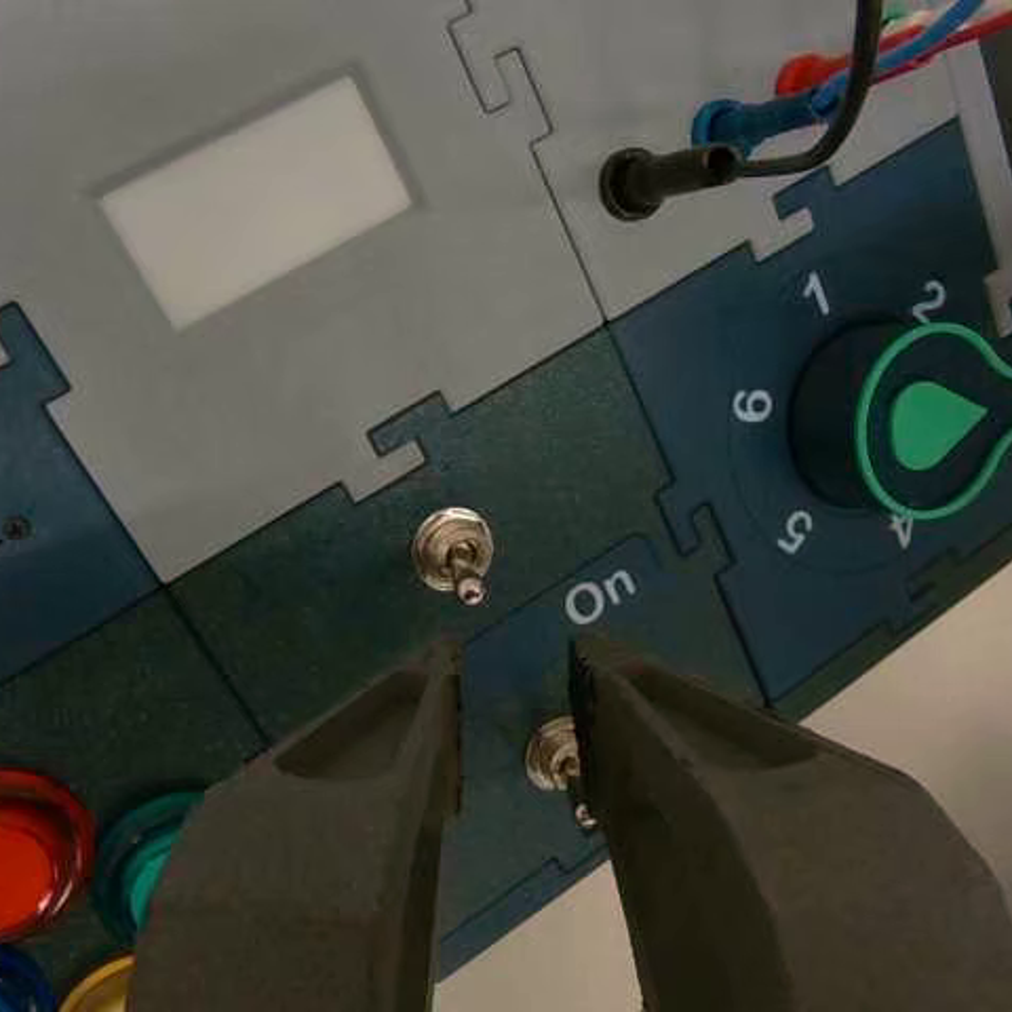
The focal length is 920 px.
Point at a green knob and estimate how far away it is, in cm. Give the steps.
Position in the image: (913, 405)
Endpoints: (915, 517), (952, 324)
Span in pixels = sqrt((952 - 915)^2 + (517 - 324)^2) = 197 px
Physical span ≈ 4.3 cm
Depth = focal length * physical span / span in pixels = 920 * 4.3 / 197 = 20.1 cm
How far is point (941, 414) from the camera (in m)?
0.20
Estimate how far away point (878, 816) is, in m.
0.08
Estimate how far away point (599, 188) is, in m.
0.18
